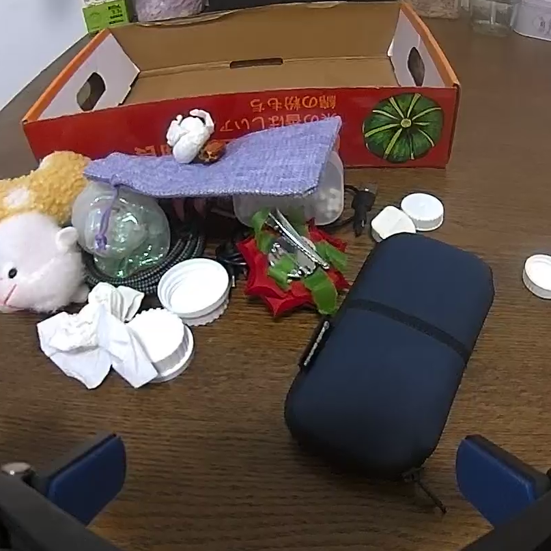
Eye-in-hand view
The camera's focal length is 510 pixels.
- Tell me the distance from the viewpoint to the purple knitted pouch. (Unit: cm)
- 27.8 centimetres
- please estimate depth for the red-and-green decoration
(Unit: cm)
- 26.4 centimetres
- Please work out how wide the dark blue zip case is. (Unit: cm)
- 7.4 centimetres
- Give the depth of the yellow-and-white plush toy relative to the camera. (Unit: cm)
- 28.0 centimetres
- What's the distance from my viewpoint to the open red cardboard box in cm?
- 31.9 centimetres
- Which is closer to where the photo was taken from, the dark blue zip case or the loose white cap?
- The dark blue zip case
